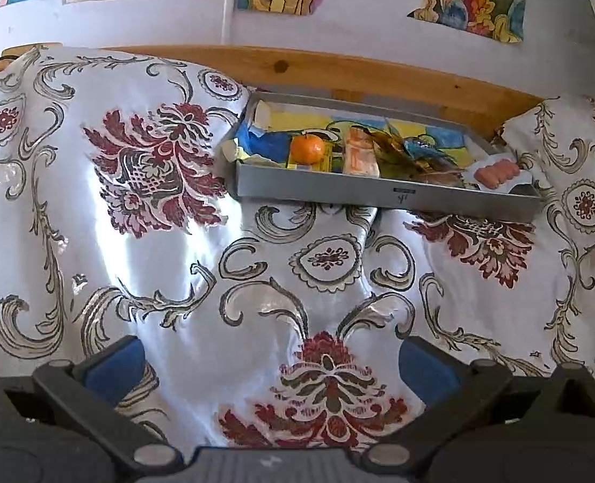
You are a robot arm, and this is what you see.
(1) what is distance of the spot at column 153, row 212 to the camera
Answer in a sentence.
Solution: The spot at column 153, row 212 appears at a camera distance of 13.2 inches.
(2) what is distance of the spot at column 290, row 306 to the camera
Answer in a sentence.
Solution: The spot at column 290, row 306 appears at a camera distance of 11.8 inches.
(3) what is distance of the spot at column 102, row 117 to the camera
Answer in a sentence.
Solution: The spot at column 102, row 117 appears at a camera distance of 14.2 inches.
(4) what is distance of the spot at column 118, row 313 to the camera
Answer in a sentence.
Solution: The spot at column 118, row 313 appears at a camera distance of 8.9 inches.
(5) what is distance of the spot at column 104, row 303 to the camera
Answer in a sentence.
Solution: The spot at column 104, row 303 appears at a camera distance of 8.9 inches.
(6) what is distance of the spot at column 222, row 169 to the camera
Answer in a sentence.
Solution: The spot at column 222, row 169 appears at a camera distance of 15.8 inches.
(7) Taking depth into account, what's the distance between the spot at column 290, row 306 and the spot at column 118, row 313? Answer in a sentence.
Solution: In the real scene, the spot at column 290, row 306 and the spot at column 118, row 313 are separated by 5.0 inches, point to point.
